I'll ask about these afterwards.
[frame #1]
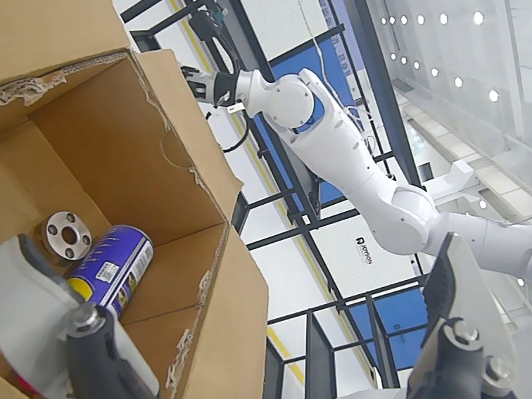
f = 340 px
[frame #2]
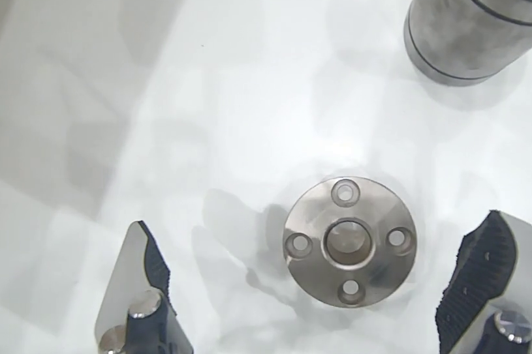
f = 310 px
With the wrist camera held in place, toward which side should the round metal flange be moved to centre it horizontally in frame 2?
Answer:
left
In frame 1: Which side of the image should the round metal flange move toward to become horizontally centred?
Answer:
right
